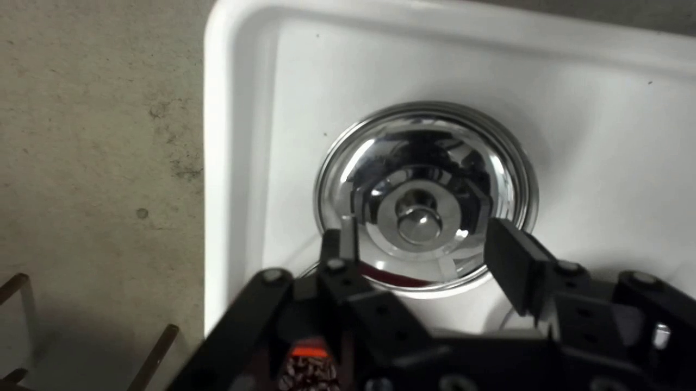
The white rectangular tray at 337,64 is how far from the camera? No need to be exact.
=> 18 centimeters
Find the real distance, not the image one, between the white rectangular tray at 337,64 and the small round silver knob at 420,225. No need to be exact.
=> 8 centimeters
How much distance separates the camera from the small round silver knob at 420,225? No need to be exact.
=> 18 centimeters
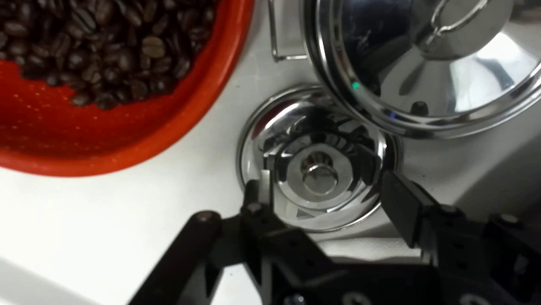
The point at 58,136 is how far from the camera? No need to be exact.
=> 14 centimeters
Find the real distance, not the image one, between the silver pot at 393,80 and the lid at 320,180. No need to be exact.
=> 6 centimeters
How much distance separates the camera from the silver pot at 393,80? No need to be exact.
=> 12 centimeters
